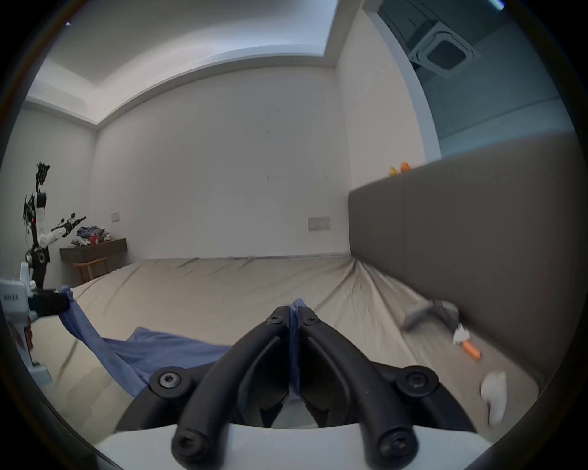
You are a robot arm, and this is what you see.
Operator: how much deeper in the frame is the spot at x=258, y=181 than the spot at x=404, y=100
A: 6.17 m
B: 3.12 m
C: 1.57 m
D: 0.80 m
Robot: D
Operator: Tell me which of the spot at x=380, y=326 and the spot at x=199, y=188 sits nearer to the lens.
A: the spot at x=380, y=326
B: the spot at x=199, y=188
Robot: A
Operator: How far away from the viewer does the spot at x=288, y=192 sit?
A: 1.33 m
B: 0.78 m
C: 0.45 m
Robot: A
Operator: the depth at the spot at x=249, y=202?
A: 1.33 m
B: 0.71 m
C: 0.38 m
D: 2.49 m
Robot: A
